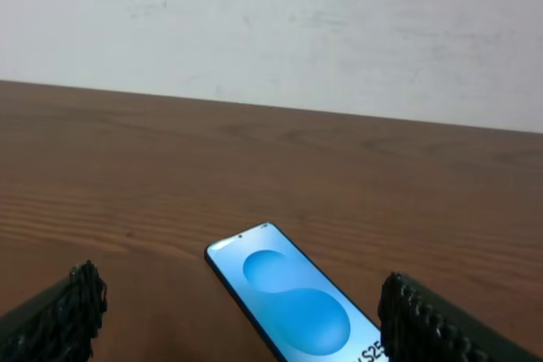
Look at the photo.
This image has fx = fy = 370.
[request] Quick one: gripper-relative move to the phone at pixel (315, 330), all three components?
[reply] 5.3 cm right, 14.9 cm down, 11.1 cm forward
